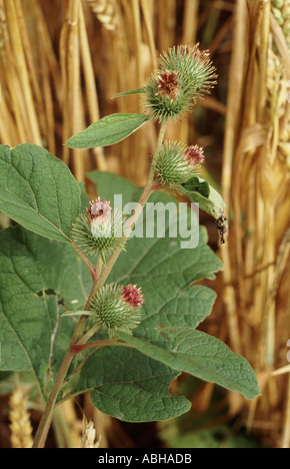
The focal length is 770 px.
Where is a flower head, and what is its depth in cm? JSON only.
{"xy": [98, 229], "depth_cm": 41.1}
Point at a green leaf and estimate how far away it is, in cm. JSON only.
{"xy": [199, 358], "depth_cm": 39.9}
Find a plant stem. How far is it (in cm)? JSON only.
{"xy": [96, 286], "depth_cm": 42.1}
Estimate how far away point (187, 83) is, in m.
0.416
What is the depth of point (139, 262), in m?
0.530
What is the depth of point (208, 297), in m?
0.508
